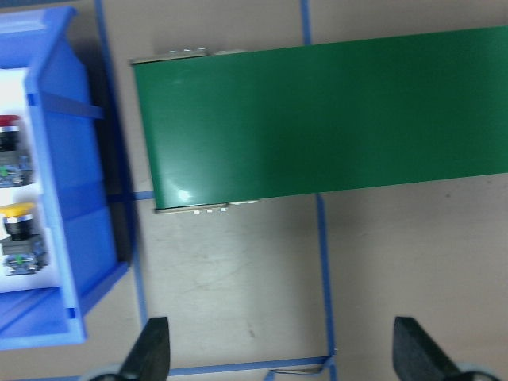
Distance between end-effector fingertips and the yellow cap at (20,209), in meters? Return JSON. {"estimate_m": 0.373}
